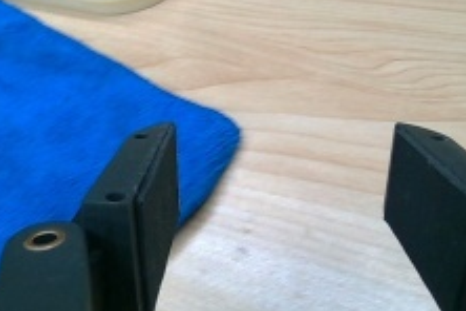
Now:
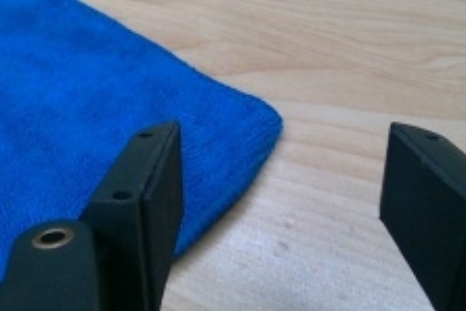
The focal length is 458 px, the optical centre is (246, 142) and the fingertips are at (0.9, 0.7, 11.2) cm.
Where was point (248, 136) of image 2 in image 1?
[207, 147]
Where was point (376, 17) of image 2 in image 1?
[331, 27]
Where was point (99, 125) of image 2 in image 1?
[65, 144]
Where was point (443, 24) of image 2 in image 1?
[395, 30]
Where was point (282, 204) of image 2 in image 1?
[241, 211]
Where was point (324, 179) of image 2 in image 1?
[281, 185]
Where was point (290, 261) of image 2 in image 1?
[249, 265]
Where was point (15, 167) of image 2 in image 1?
out of view
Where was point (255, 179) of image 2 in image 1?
[214, 188]
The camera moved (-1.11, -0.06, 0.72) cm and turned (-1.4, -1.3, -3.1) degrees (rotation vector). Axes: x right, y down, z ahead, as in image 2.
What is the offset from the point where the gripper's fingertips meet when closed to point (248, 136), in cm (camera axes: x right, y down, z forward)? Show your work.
In image 1: (207, 147)
Lens distortion: small
Corrected for the turn = (207, 147) rotated by (1.4, 1.3, 3.1) degrees = (218, 134)
Parallax in x = 218 - 248 = -30 px
Pixels from centre = 218 - 246 = -28 px
Depth = (focal length * move right - pixels from centre * move ahead) / parallax = (458 * (-1.11) - (-28) * 0.72) / (-30) = (-508.38 - (-20.16)) / (-30) = -488.22 / (-30) = 16.3 cm
Right of the camera = (x - centre x) * depth / focal length = (248 - 246) * 16.3 / 458 = 0.1 cm
Down from the camera = (y - centre y) * depth / focal length = (136 - 142) * 16.3 / 458 = -0.2 cm
From the fingertips = (right, down, depth) - fingertips = (0.1, -0.2, 16.3) - (0.9, 0.7, 11.2) = (-0.8, -0.9, 5.1) cm
If I closed now, would that point be between the fingertips? no
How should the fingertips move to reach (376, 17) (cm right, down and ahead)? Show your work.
In image 1: (331, 27)
Lens distortion: small
Corrected for the turn = (331, 27) rotated by (1.4, 1.3, 3.1) degrees = (349, 20)
Parallax in x = 349 - 376 = -27 px
Pixels from centre = 349 - 246 = 103 px
Depth = (focal length * move right - pixels from centre * move ahead) / parallax = (458 * (-1.11) - 103 * 0.72) / (-27) = (-508.38 - 74.16) / (-27) = -582.54 / (-27) = 21.6 cm
Right of the camera = (x - centre x) * depth / focal length = (376 - 246) * 21.6 / 458 = 6.1 cm
Down from the camera = (y - centre y) * depth / focal length = (17 - 142) * 21.6 / 458 = -5.9 cm
From the fingertips = (right, down, depth) - fingertips = (6.1, -5.9, 21.6) - (0.9, 0.7, 11.2) = (5.2, -6.6, 10.4) cm
If I closed now, would that point be between the fingertips? no
